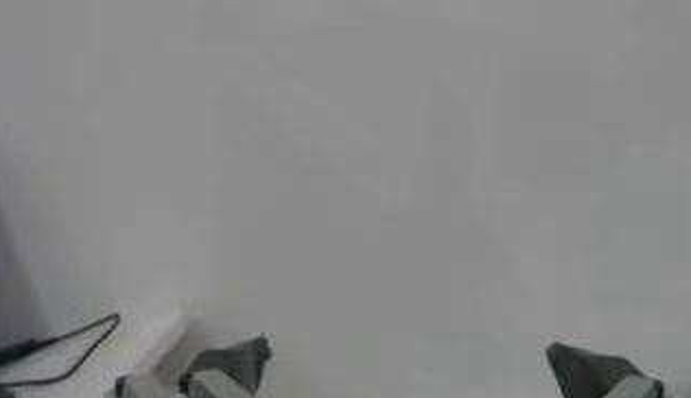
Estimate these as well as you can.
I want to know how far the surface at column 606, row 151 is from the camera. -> about 64.5cm
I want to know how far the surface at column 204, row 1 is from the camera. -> about 68.6cm
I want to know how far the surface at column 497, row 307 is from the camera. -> about 69.5cm
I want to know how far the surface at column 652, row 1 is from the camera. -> about 61.0cm
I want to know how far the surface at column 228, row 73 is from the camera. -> about 69.7cm
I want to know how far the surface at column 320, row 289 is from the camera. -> about 72.7cm
